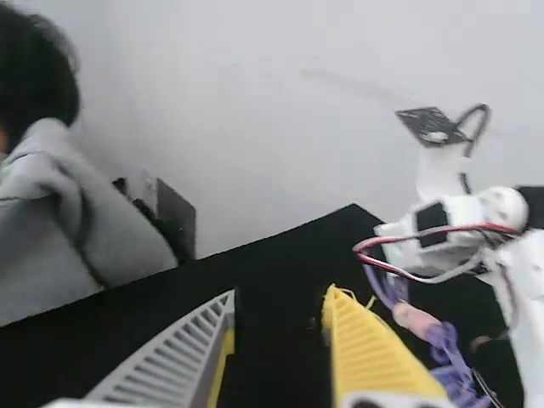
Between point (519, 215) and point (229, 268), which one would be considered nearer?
point (519, 215)

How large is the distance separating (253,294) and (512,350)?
32.6 cm

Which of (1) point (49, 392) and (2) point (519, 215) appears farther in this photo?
(1) point (49, 392)

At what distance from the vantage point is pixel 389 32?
0.582 m

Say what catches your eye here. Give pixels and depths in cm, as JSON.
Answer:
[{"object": "dark box", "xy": [176, 215], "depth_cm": 143.2}, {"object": "plain pale-grey wall", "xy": [298, 102], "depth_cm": 77.2}]

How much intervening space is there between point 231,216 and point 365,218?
0.519m

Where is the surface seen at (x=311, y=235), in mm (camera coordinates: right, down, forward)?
(79, 56, 623)

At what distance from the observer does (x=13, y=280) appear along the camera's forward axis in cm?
44.9

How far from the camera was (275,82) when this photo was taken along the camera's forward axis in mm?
800

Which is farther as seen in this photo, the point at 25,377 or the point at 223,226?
the point at 223,226

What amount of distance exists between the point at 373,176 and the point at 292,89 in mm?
239

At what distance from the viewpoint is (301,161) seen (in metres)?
0.822

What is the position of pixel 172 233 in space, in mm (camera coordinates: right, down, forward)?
(-337, 124, 1448)

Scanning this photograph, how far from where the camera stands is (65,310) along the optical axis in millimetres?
458

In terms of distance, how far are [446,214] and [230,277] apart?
1.175 feet

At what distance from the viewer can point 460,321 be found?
1.658ft

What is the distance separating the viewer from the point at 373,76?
2.063ft

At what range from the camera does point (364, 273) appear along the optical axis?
0.561 metres
